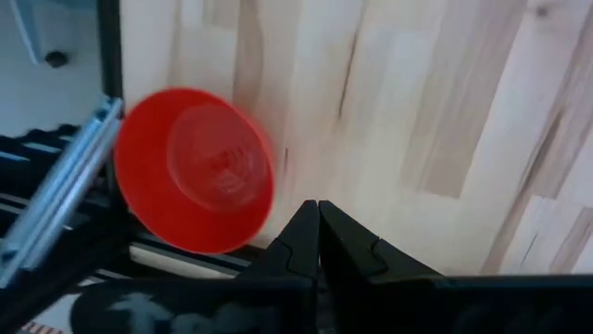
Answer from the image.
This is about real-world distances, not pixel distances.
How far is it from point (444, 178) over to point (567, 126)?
Around 3.0 inches.

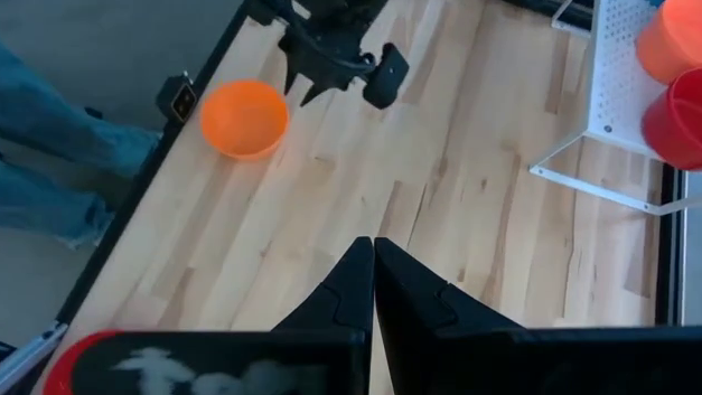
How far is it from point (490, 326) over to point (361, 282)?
Around 1.0 inches.

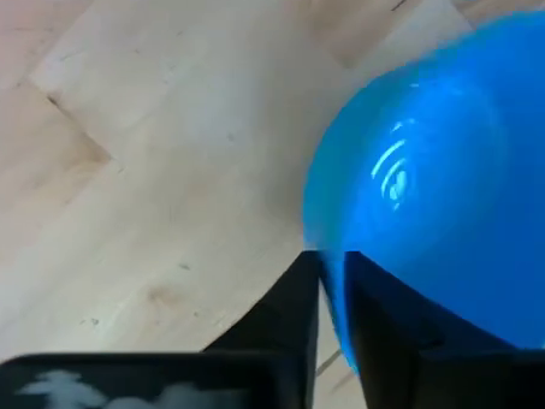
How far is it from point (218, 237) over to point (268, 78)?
Around 2.7 inches.

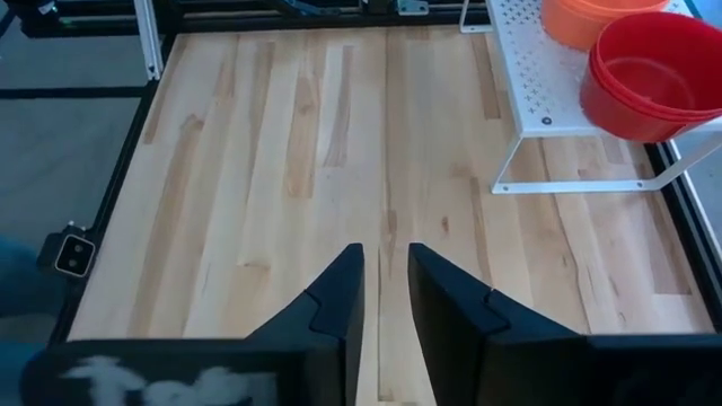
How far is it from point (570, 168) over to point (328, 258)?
Around 13.4 inches.

